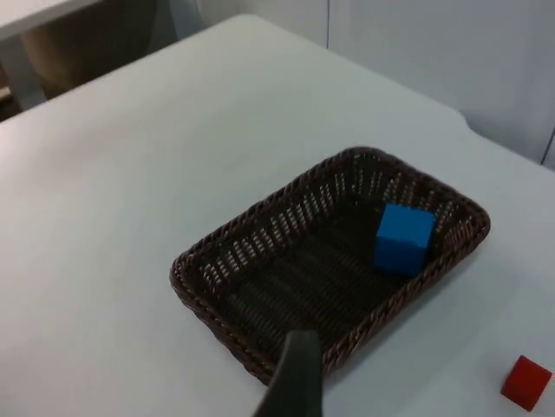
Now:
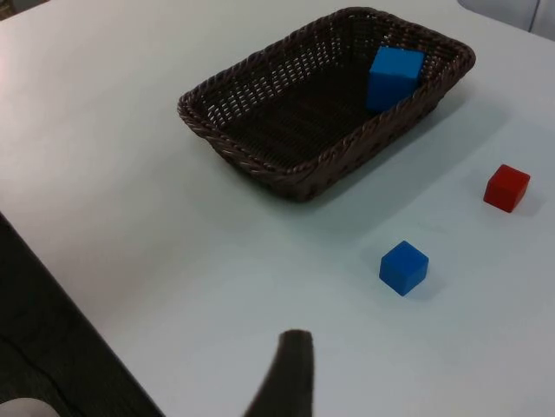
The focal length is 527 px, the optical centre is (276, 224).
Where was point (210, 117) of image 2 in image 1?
[205, 278]
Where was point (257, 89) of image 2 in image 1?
[256, 241]
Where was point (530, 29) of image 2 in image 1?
[543, 160]
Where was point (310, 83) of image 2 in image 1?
[313, 228]
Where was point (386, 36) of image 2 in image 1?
[393, 181]
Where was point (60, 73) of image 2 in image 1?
[47, 196]
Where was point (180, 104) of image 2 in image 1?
[173, 270]
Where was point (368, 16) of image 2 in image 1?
[375, 158]
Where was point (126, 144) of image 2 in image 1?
[112, 295]
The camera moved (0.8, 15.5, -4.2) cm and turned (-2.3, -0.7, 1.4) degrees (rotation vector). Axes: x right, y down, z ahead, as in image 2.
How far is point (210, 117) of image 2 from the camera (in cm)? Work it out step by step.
In image 1: (205, 278)
Lens distortion: small
Corrected for the turn = (205, 278) rotated by (2.3, 0.7, -1.4) degrees = (213, 258)
Shift in y = 258 - 117 = 141 px
Pixels from centre = 258 - 224 = 34 px
Depth = (focal length * move down - pixels from centre * move ahead) / shift = (527 * 15.5 - 34 * (-4.2)) / 141 = (8168.5 - (-142.8)) / 141 = 8311.3 / 141 = 58.9 cm
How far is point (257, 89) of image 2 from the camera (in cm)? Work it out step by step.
In image 1: (256, 241)
Lens distortion: small
Corrected for the turn = (256, 241) rotated by (2.3, 0.7, -1.4) degrees = (263, 220)
Shift in y = 220 - 89 = 131 px
Pixels from centre = 220 - 224 = -4 px
Depth = (focal length * move down - pixels from centre * move ahead) / shift = (527 * 15.5 - (-4) * (-4.2)) / 131 = (8168.5 - 16.8) / 131 = 8151.7 / 131 = 62.2 cm
